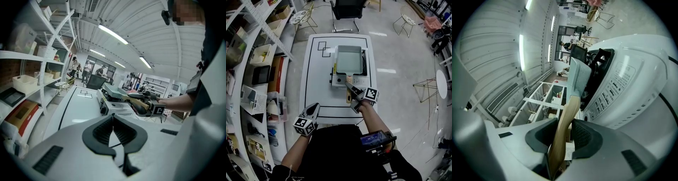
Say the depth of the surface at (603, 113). About 0.09m.
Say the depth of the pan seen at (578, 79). About 0.11m.
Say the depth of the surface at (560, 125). About 0.09m.
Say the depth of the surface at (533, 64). About 2.55m.
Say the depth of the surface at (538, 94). About 1.74m.
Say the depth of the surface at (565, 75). About 4.11m.
